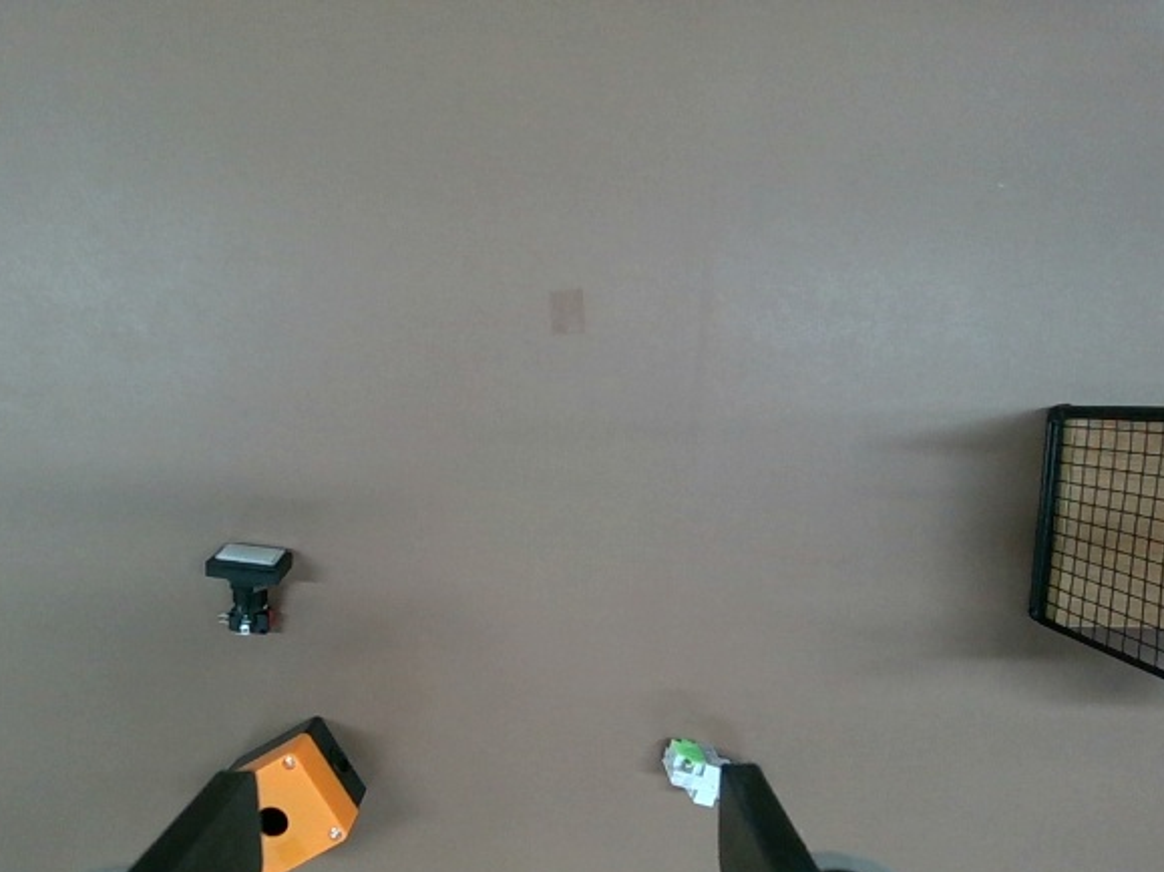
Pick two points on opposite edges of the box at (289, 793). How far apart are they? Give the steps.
True size ≈ 8.2 cm
Edges: (264, 746), (321, 852)
Size in the image = √((321 − 264)² + (852 − 746)²) = 120 px
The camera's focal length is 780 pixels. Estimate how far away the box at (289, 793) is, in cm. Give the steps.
Distance = focal length × true size / size in the image = 780 × 8.2 / 120 = 53.3 cm
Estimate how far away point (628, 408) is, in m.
0.553
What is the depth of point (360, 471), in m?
0.557
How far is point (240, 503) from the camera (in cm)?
55.9
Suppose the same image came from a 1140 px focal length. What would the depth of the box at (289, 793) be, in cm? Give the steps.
Distance = focal length × true size / size in the image = 1140 × 8.2 / 120 = 77.9 cm
